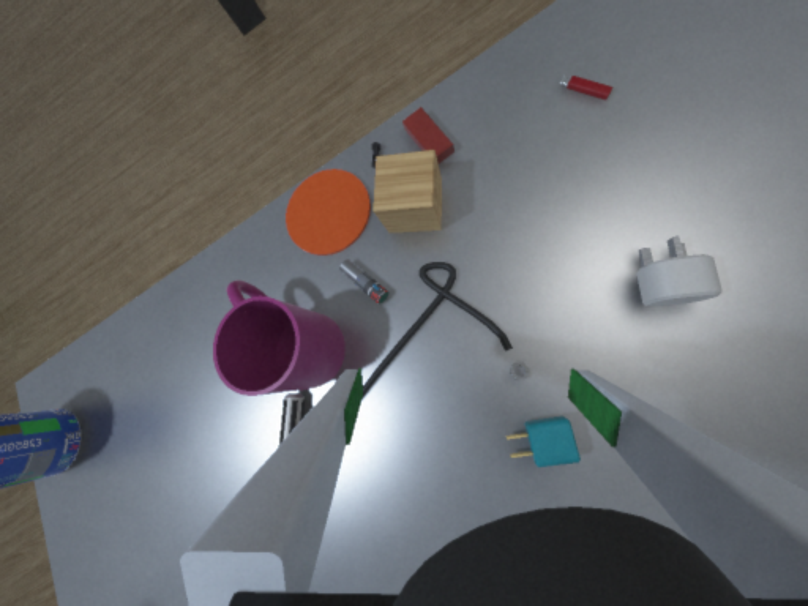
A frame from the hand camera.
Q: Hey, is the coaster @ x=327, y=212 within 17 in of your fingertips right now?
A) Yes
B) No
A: A
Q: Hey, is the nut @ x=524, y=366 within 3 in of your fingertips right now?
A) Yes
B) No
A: B
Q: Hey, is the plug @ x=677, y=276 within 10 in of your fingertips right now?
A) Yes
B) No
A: A
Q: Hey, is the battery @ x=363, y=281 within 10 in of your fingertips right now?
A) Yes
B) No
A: A
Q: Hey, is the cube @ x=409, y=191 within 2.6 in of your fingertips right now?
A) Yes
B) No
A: B
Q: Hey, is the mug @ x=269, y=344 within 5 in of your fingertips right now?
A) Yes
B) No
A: B
